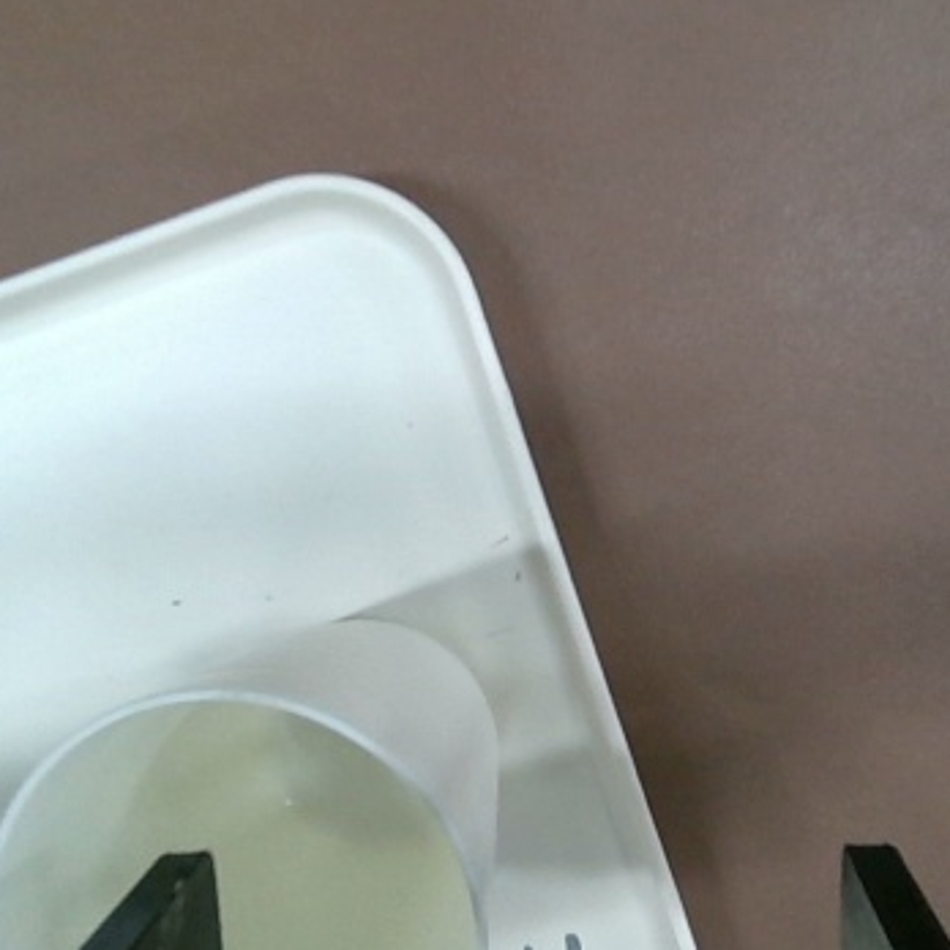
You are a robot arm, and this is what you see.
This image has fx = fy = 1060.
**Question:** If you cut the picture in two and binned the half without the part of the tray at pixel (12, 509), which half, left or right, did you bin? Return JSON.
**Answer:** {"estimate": "right"}

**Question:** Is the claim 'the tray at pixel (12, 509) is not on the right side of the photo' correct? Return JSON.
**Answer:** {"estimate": "yes"}

